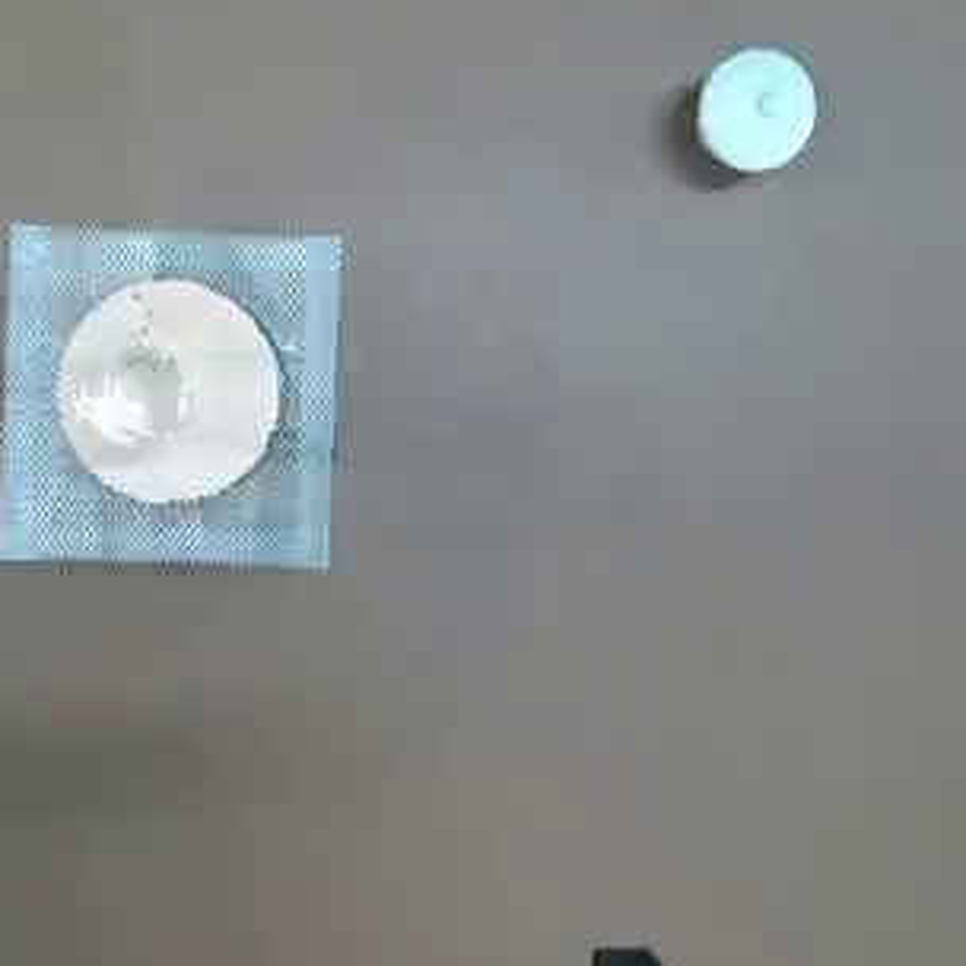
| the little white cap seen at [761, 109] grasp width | 2.0 in |
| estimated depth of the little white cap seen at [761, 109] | 21.3 in |
